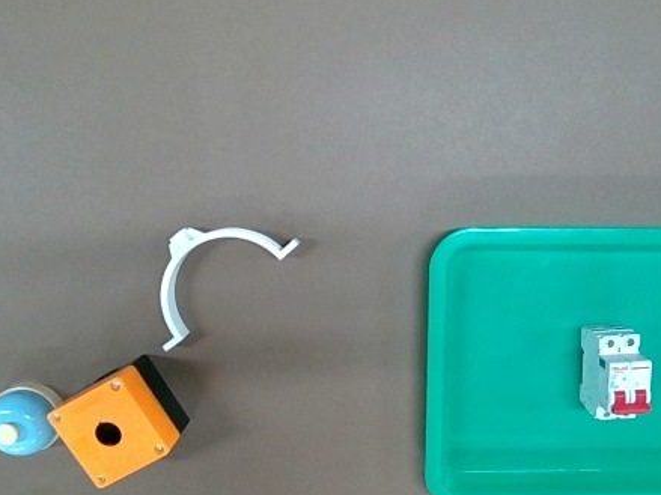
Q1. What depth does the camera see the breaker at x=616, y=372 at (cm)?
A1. 47.3 cm

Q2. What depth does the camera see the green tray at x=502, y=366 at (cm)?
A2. 53.9 cm

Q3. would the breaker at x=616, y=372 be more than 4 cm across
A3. yes

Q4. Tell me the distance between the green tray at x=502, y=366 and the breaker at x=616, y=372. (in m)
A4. 0.104 m

